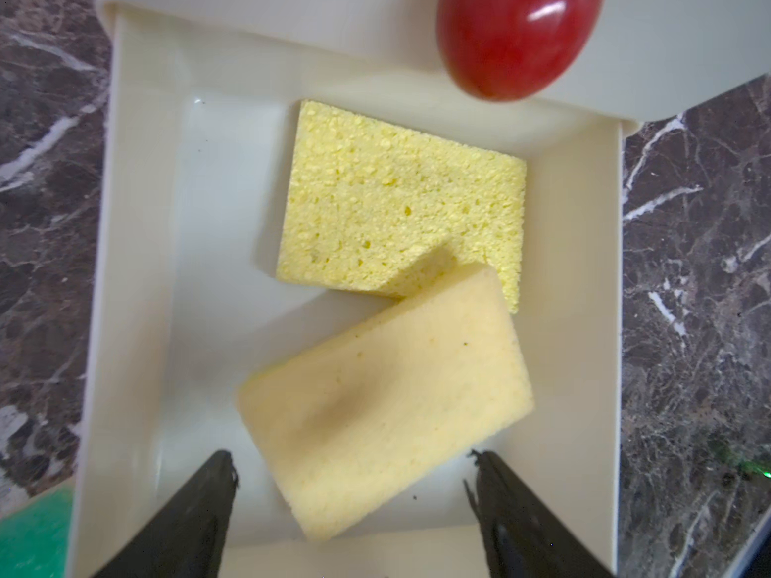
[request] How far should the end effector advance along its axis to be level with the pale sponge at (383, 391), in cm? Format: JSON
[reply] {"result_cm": 3.5}
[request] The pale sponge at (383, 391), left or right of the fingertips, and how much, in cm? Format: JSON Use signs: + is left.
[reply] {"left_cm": -1.1}
